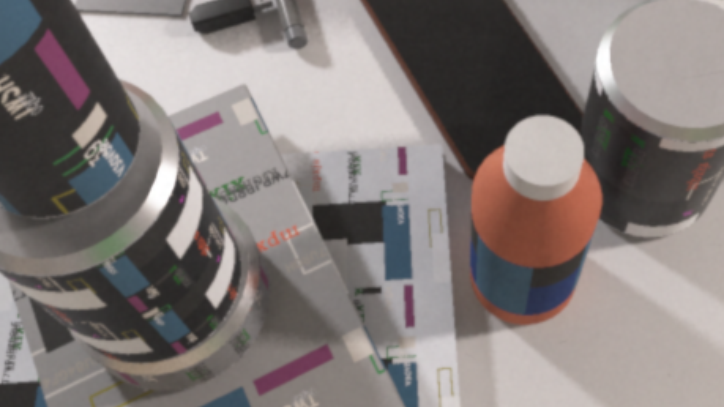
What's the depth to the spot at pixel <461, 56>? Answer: approx. 0.515m
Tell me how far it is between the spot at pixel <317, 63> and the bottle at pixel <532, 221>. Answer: approx. 0.210m
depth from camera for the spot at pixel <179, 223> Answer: approx. 0.323m
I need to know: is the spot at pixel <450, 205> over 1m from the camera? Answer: no
